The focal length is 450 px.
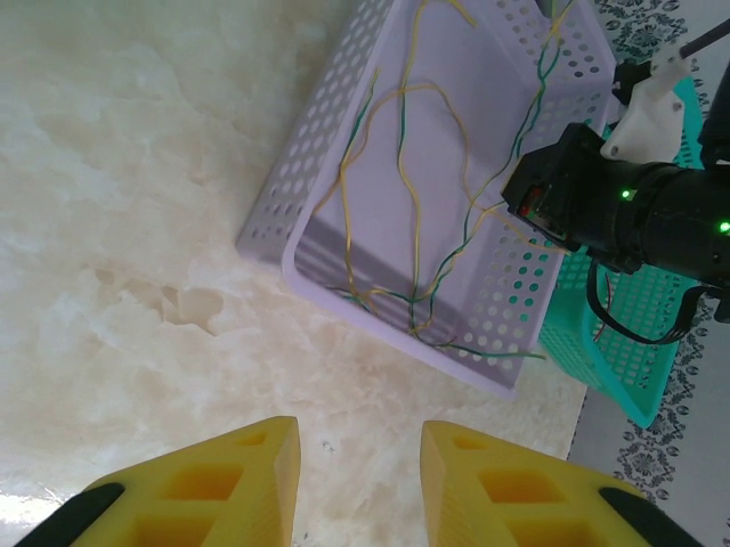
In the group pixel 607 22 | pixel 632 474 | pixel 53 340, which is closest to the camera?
pixel 53 340

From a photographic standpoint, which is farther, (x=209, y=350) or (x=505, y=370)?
(x=505, y=370)

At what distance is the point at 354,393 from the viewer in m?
0.37

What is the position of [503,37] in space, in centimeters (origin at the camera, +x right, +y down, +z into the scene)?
(14.2, -23.4, 43.2)

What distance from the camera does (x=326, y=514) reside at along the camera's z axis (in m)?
0.36

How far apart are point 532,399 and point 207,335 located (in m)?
0.43

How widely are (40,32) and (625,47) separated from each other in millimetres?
584

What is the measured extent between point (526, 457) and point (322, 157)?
189 millimetres

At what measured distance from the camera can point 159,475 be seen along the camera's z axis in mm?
67

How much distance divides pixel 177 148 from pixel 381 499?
0.33 m

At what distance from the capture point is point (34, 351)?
0.746 feet

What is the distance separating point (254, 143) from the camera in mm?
291

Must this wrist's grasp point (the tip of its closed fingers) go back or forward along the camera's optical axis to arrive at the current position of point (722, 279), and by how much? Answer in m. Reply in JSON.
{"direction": "forward", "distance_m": 0.113}

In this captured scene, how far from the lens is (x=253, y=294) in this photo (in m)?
0.30

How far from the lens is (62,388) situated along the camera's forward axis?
23.6 cm

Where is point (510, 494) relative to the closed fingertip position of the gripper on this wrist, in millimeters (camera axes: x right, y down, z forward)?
(24, 1, -22)

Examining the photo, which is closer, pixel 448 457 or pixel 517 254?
pixel 448 457

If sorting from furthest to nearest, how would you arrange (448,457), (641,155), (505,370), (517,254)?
(517,254), (505,370), (641,155), (448,457)

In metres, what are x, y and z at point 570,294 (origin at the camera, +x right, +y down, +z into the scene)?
(0.197, 0.016, 0.412)

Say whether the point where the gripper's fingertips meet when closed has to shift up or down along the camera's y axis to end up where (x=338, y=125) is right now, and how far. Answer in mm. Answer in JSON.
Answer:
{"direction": "up", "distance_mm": 113}

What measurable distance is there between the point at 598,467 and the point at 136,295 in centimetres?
69.6

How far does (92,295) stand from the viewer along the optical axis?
242 mm

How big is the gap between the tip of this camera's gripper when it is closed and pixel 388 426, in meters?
0.32

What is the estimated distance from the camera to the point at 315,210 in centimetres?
32.3

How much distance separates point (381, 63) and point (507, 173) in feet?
0.62

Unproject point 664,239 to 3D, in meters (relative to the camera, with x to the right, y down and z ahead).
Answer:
(0.157, -0.019, 0.226)

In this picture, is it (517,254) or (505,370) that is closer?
(505,370)
